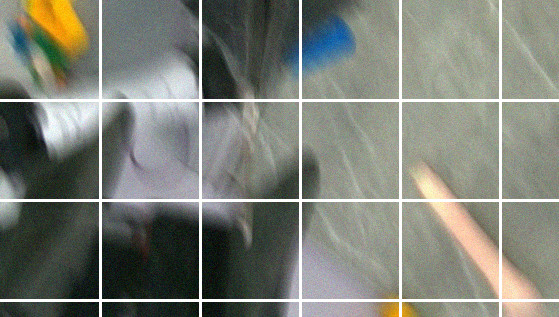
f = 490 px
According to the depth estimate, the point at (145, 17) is 80.3 centimetres from the camera.
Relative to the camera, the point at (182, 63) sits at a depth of 59.5 centimetres.
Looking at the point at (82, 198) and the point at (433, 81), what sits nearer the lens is the point at (82, 198).
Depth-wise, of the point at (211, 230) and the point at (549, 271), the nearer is the point at (211, 230).
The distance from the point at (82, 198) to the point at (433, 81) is 54.4 centimetres.
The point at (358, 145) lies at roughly 71.8 centimetres from the camera.
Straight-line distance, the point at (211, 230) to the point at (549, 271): 57.9 centimetres.
